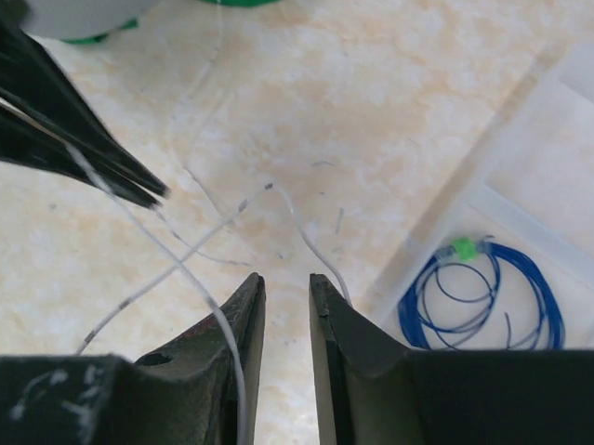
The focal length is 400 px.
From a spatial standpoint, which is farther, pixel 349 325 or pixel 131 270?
pixel 131 270

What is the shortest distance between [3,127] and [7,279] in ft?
1.095

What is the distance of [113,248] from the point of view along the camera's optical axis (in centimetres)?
37.7

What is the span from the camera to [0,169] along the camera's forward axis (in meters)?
0.390

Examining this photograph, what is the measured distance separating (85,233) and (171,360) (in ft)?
1.168

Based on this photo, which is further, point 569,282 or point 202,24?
point 202,24

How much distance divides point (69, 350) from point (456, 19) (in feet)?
1.575

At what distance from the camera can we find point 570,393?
0.104ft

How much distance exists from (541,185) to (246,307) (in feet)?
1.139

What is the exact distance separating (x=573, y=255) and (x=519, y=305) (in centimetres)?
6.4

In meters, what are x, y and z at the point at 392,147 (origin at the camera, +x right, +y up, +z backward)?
(0.088, 0.069, -0.371)

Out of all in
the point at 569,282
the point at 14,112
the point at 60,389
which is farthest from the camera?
the point at 569,282

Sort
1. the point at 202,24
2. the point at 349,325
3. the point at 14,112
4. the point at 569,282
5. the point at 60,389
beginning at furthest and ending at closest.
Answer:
the point at 202,24, the point at 569,282, the point at 14,112, the point at 349,325, the point at 60,389

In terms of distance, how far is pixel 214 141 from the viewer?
0.381m

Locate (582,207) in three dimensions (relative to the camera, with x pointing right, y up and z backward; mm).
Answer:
(256, 13, -355)

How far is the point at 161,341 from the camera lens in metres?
0.367

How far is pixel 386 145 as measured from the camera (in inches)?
14.62

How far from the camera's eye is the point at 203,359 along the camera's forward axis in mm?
73

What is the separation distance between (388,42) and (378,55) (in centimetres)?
1.6

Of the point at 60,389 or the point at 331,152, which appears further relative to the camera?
the point at 331,152

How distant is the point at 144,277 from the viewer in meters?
0.373

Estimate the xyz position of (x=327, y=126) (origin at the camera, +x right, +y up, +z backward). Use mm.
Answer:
(29, 89, -376)

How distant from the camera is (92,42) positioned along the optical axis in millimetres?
394
